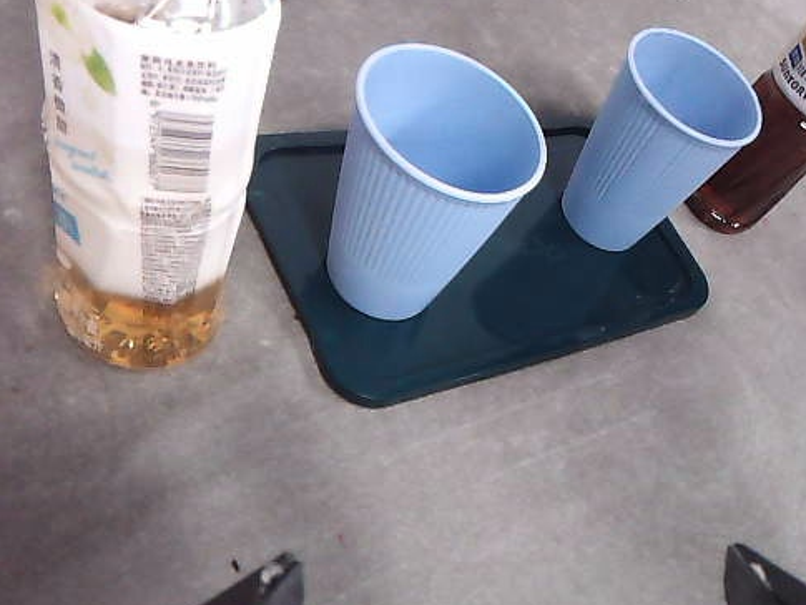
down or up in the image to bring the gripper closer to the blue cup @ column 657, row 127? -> up
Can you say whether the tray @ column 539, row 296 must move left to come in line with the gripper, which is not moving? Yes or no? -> Yes
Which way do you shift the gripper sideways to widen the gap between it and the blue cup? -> left
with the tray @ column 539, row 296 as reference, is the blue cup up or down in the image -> up
